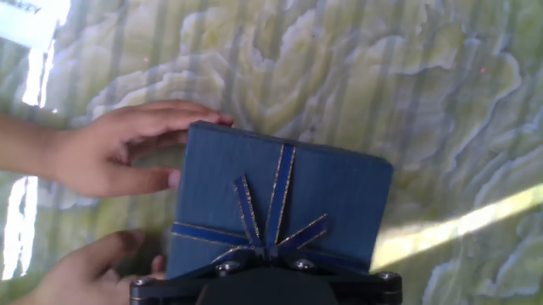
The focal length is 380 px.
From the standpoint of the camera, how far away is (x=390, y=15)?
0.397 meters

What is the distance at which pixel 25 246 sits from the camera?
0.425m

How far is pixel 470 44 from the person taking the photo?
0.403 metres

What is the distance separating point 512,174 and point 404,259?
0.151 metres

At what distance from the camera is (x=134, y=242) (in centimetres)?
38.0

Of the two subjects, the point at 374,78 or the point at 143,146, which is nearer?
the point at 143,146

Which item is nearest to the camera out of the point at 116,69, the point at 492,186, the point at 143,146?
the point at 143,146

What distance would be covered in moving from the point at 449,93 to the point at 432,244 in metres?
0.169

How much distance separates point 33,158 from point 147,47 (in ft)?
0.495

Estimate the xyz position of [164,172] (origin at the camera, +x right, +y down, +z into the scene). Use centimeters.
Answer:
(-9.7, 2.1, 34.0)

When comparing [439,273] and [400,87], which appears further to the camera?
[439,273]

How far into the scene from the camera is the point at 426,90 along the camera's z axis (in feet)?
1.341

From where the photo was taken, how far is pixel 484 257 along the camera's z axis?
438mm

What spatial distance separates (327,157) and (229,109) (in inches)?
8.83

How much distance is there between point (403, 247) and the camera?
433 millimetres

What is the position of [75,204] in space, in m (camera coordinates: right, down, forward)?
(-0.217, 0.061, 0.419)

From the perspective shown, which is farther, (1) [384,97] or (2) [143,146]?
(1) [384,97]

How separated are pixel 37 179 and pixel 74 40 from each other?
0.154m

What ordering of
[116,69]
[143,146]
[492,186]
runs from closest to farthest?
1. [143,146]
2. [116,69]
3. [492,186]

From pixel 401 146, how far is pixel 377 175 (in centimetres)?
23.1

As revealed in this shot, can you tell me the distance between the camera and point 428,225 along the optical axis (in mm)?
430

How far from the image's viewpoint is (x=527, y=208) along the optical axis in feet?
1.412

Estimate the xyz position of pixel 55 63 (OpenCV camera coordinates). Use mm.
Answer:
(-225, -88, 398)
